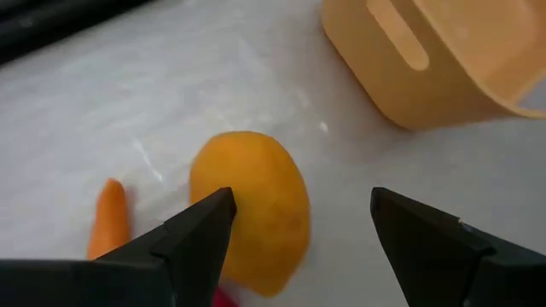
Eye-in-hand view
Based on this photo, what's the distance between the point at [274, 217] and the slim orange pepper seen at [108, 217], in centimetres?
8.0 cm
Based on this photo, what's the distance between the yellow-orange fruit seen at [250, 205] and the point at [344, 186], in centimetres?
7.7 cm
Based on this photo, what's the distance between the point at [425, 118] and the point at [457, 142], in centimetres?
5.2 cm
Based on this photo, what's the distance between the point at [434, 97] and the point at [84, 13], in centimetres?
18.9 cm
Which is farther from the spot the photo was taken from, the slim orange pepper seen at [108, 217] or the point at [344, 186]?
The point at [344, 186]
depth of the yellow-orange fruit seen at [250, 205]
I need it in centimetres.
10.7 cm
